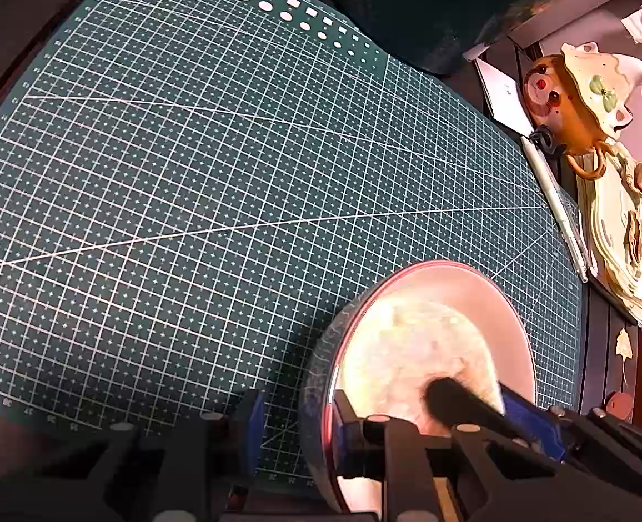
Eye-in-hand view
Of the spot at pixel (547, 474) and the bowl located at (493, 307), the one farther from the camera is the bowl located at (493, 307).
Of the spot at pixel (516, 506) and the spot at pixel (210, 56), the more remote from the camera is the spot at pixel (210, 56).
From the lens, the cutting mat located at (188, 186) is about seven inches away.
